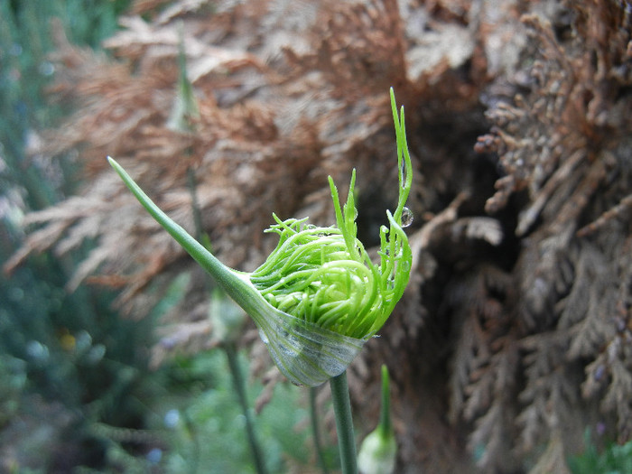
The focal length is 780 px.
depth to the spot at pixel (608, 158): 18.8 cm
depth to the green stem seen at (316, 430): 18.9 cm
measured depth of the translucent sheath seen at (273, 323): 10.6 cm
